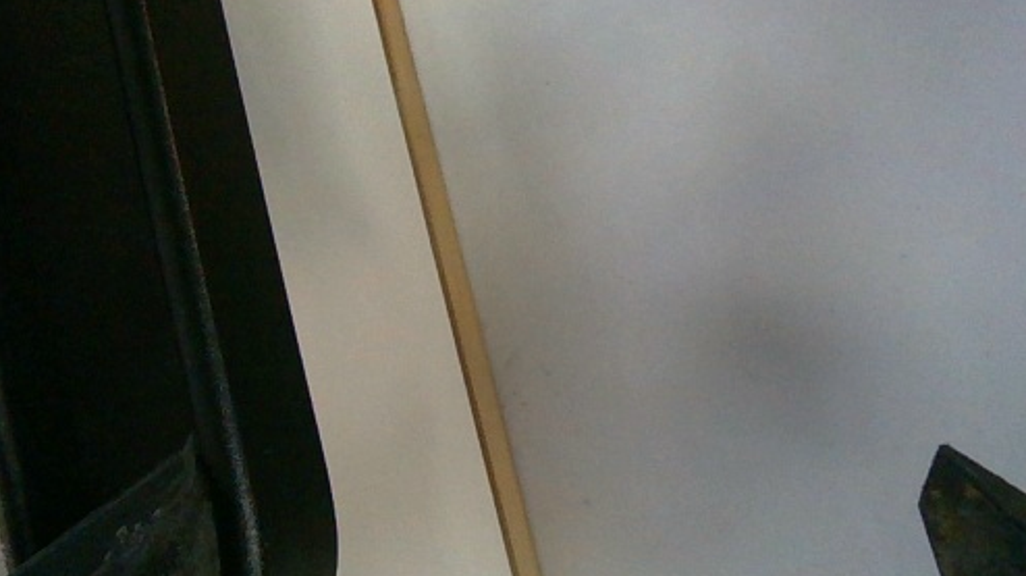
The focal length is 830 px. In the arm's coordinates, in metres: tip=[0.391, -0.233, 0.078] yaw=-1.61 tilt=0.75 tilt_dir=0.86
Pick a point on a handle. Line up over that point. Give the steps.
Handle: pixel (144, 211)
Spot straight below the gripper: (842, 354)
Error right in the image ~ -0.035 m
Error up in the image ~ 0.032 m
Image right, in the arm's axes = (cos(yaw), sin(yaw)) = (cos(-1.61), sin(-1.61)) = (-0.039, -0.999)
Image up, in the arm's axes = (-sin(yaw), cos(yaw)) = (0.999, -0.039)
Move = error right * image right + error up * image up = -0.035 * (-0.039, -0.999) + 0.032 * (0.999, -0.039) = (0.033, 0.034) m
New position = tip + move = (0.391, -0.233) + (0.033, 0.034) = (0.424, -0.199) m
Length of the move = sqrt(0.033**2 + 0.034**2) = 0.047 m
Lined up already (within 0.02 m)? 0.047 >= 0.02, so no
